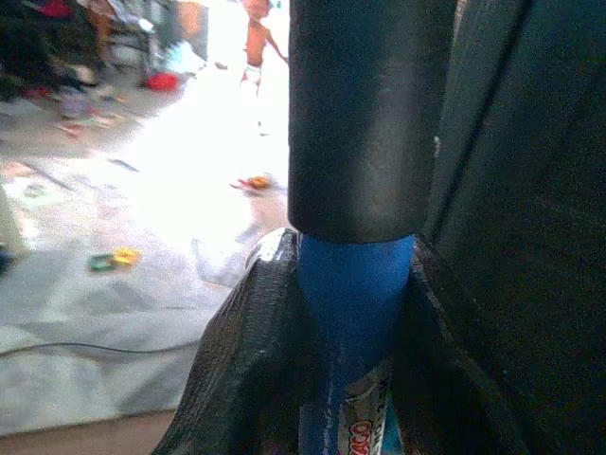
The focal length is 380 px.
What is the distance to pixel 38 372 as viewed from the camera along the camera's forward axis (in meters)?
0.921

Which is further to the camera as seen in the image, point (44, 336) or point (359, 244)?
point (44, 336)

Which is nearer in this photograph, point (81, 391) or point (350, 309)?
point (350, 309)

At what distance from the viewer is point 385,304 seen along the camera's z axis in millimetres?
67

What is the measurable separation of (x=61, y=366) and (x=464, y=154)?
1031 mm

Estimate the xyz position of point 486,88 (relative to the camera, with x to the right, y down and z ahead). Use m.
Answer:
(0.302, -0.220, 0.635)

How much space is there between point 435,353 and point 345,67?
0.152ft

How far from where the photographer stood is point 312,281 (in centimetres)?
6.6

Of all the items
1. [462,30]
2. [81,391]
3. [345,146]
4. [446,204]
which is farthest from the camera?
[81,391]

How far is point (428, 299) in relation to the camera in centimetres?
6.6

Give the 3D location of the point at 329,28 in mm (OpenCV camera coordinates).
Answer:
(4, -28, 57)

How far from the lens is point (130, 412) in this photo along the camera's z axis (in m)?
0.865

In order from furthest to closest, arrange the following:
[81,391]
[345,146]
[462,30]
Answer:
[81,391]
[462,30]
[345,146]

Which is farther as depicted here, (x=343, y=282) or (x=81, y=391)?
(x=81, y=391)

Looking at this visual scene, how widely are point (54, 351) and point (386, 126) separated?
116.4cm

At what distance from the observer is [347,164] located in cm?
5.8

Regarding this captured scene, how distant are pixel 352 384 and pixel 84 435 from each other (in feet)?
3.230

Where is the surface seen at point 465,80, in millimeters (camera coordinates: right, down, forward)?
(264, -231, 625)

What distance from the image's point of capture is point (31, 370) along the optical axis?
3.032ft

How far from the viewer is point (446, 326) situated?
0.202 feet

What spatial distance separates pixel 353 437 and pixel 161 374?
3.252ft

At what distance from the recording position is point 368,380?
0.074 metres
